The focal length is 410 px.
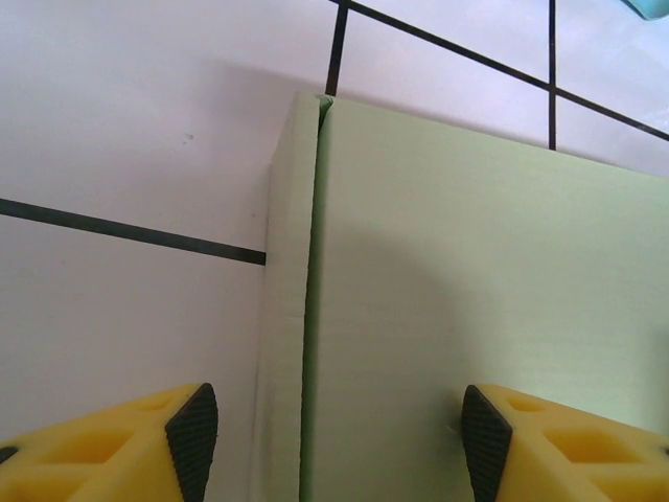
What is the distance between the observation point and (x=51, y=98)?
0.111m

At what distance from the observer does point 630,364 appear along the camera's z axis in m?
0.116

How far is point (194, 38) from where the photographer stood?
0.129 meters

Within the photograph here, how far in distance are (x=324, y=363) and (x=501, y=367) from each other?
0.047m

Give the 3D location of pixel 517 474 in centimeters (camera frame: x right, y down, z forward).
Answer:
(3.0, 3.6, 6.7)

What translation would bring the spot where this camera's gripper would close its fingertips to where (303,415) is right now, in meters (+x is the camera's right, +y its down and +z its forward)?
(-0.007, -0.001, -0.010)

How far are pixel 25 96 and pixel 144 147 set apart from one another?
0.104ft

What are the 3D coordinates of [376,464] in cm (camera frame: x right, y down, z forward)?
(0.9, 4.5, 8.7)

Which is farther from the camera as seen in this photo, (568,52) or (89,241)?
(568,52)

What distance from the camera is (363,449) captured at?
8.7cm

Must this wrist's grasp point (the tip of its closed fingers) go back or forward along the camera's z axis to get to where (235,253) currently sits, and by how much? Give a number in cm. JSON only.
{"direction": "forward", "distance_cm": 2.7}

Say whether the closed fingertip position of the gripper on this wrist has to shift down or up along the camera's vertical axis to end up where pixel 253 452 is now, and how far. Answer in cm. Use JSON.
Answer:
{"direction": "down", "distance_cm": 2.0}

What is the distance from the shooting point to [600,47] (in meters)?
0.199

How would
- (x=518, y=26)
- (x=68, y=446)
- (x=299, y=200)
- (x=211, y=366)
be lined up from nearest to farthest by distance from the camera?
(x=68, y=446) < (x=299, y=200) < (x=211, y=366) < (x=518, y=26)

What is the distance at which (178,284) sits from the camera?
114 millimetres

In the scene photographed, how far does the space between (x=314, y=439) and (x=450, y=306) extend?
0.147 feet

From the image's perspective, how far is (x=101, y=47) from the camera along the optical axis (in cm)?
11.8

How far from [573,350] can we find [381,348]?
57mm

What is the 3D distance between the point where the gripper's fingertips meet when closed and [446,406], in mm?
25

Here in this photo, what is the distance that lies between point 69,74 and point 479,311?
128 millimetres

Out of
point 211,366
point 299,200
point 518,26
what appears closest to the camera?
point 299,200

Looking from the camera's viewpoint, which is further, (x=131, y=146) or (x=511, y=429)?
(x=131, y=146)

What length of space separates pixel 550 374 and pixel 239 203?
0.322ft

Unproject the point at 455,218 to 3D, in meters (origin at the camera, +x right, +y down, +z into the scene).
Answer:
(0.032, -0.009, 0.107)

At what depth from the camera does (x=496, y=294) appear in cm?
10.7

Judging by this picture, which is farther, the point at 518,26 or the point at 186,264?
the point at 518,26

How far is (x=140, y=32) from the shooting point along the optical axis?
123mm
